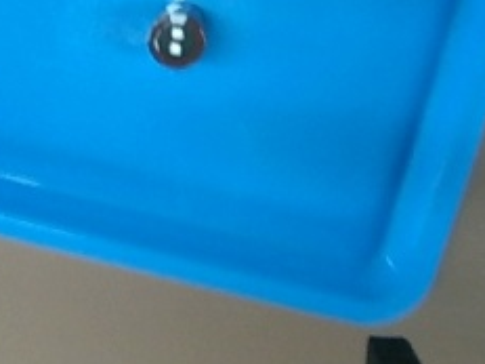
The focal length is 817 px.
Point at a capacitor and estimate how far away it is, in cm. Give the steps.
Pixel: (177, 34)
Edges: (155, 59), (200, 14)
Span in the image = √((200 − 155)² + (59 − 14)²) = 64 px
True span ≈ 3.3 cm
Depth = focal length × true span ÷ span in the image = 817 × 3.3 ÷ 64 = 42.1 cm
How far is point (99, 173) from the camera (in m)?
0.49
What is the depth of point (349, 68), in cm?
46.5
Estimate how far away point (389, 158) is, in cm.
47.5
